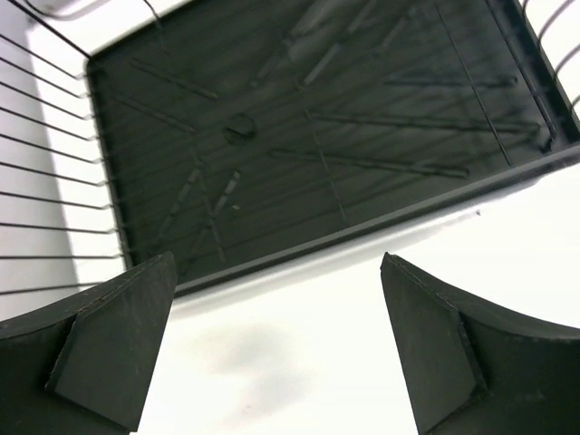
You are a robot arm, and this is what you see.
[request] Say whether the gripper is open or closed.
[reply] The gripper is open, with a gap between its two fingers.
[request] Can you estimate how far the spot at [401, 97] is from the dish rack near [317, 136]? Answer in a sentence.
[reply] The spot at [401, 97] lies at a distance from the dish rack near [317, 136] of about 3.4 inches.
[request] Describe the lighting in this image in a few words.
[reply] Bright, with the white surface overexposed.
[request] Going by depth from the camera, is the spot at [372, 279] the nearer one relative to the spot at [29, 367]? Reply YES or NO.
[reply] NO
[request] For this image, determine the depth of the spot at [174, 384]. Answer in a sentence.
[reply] The distance from the camera to the spot at [174, 384] is 15.3 inches.
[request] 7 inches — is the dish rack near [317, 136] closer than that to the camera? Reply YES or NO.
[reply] NO
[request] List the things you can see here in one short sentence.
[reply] I can see two dark gripper fingers, a dark rack-like tray with thin wire rods, and a bright white surface.
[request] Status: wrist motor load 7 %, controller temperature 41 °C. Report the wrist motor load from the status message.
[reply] 7 %
